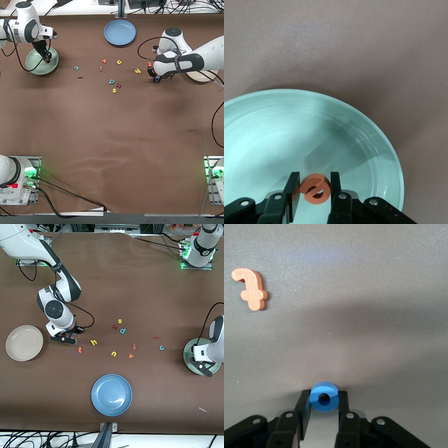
farther one between the spot at pixel x=395, y=132 and the green plate at x=230, y=139: the spot at pixel x=395, y=132
depth of the spot at pixel x=444, y=19: 6.4 inches
the spot at pixel x=283, y=63 depth from viewpoint: 5.9 inches
Distance (the green plate at x=230, y=139, the spot at pixel x=288, y=126): 1.9 inches
sensor-to-spot at pixel x=434, y=16 distance: 6.3 inches
estimated depth of the spot at pixel x=288, y=126: 6.0 inches
depth reading for the spot at pixel x=402, y=153: 7.2 inches
